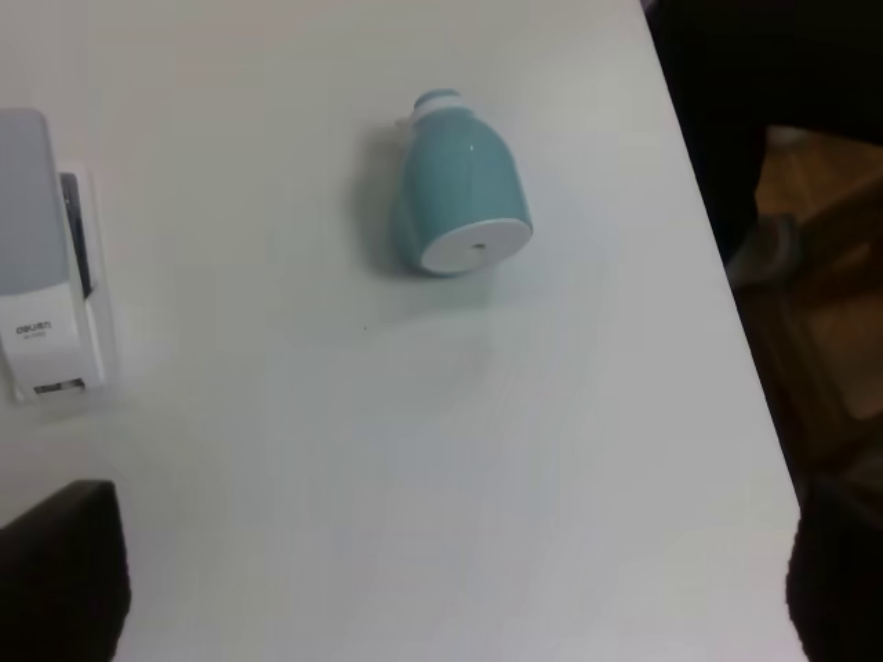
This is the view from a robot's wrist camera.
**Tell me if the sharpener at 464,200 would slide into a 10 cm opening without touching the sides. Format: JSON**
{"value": true}

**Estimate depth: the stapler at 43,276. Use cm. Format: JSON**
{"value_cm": 39.0}

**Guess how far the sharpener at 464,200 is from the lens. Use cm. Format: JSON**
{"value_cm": 40.0}

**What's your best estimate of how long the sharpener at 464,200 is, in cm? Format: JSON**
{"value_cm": 9.4}

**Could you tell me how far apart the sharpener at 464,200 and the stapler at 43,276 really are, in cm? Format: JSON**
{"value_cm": 20.0}

